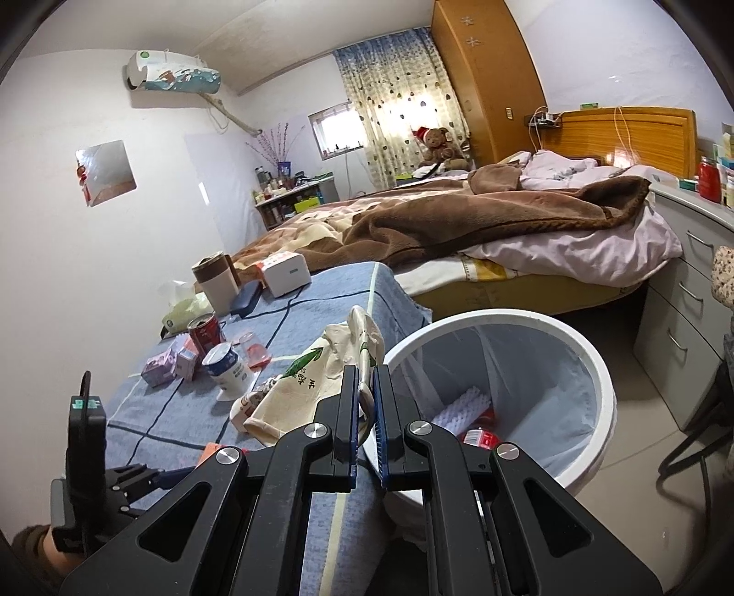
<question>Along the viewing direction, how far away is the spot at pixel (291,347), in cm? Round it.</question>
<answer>39 centimetres</answer>
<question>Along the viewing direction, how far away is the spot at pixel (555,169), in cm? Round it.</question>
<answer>102 centimetres</answer>
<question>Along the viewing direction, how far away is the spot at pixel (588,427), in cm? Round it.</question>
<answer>16 centimetres</answer>
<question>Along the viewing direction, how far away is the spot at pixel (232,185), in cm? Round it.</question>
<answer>218 centimetres</answer>
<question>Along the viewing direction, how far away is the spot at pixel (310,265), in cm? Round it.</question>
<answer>79 centimetres</answer>
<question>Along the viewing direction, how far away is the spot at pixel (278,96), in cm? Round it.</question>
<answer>228 centimetres</answer>
